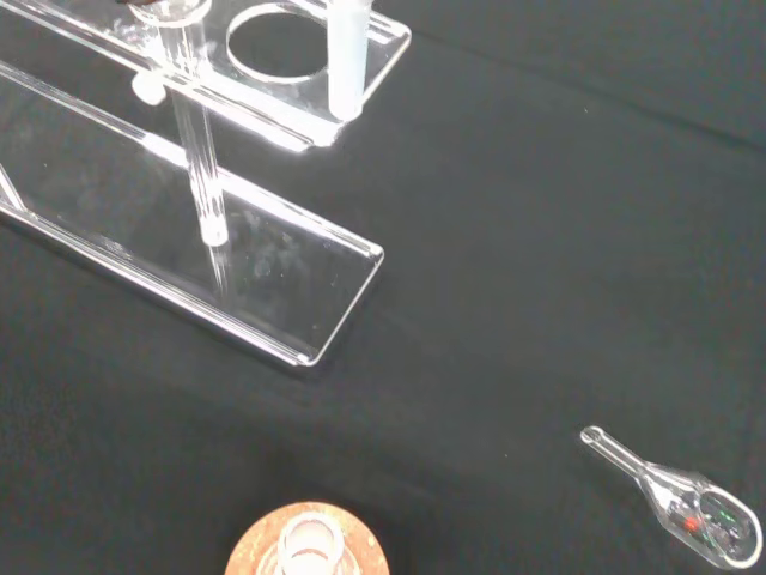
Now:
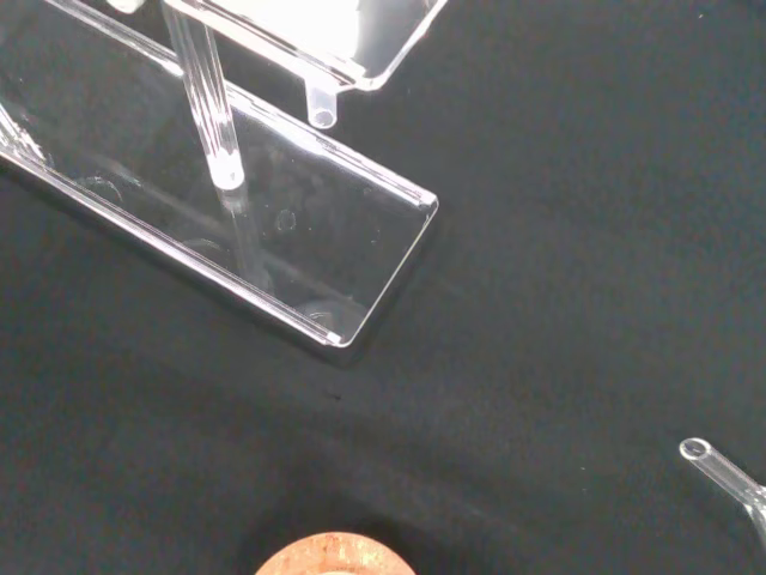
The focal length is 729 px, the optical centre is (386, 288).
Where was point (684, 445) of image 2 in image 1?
[583, 432]
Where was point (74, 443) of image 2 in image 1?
[89, 446]
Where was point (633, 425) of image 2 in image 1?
[544, 421]
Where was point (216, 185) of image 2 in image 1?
[204, 242]
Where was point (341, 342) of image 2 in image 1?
[309, 360]
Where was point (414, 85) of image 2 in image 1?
[363, 166]
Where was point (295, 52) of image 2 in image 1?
[273, 123]
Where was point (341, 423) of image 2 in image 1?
[309, 425]
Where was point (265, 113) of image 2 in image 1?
[244, 188]
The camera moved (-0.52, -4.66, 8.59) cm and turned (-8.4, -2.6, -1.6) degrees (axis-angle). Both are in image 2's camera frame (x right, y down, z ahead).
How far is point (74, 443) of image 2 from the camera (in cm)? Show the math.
Same point in image 1: (89, 446)
Lens distortion: small
Without the rotation = (89, 446) rotated by (8.4, 2.6, 1.6) degrees = (130, 328)
Disparity in y = 328 − 443 = -115 px
Pixels from centre = 328 − 288 = 40 px
Depth = (focal length × move down − pixels from centre × move ahead) ÷ disparity = (729 × (-4.66) − 40 × 8.59) ÷ (-115) = (-3397.14 − 343.6) ÷ (-115) = -3740.74 ÷ (-115) = 32.5 cm
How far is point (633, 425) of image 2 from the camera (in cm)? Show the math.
Same point in image 1: (544, 421)
Lens distortion: small
Without the rotation = (544, 421) rotated by (8.4, 2.6, 1.6) degrees = (574, 318)
Disparity in y = 318 − 425 = -107 px
Pixels from centre = 318 − 288 = 30 px
Depth = (focal length × move down − pixels from centre × move ahead) ÷ disparity = (729 × (-4.66) − 30 × 8.59) ÷ (-107) = (-3397.14 − 257.7) ÷ (-107) = -3654.84 ÷ (-107) = 34.2 cm
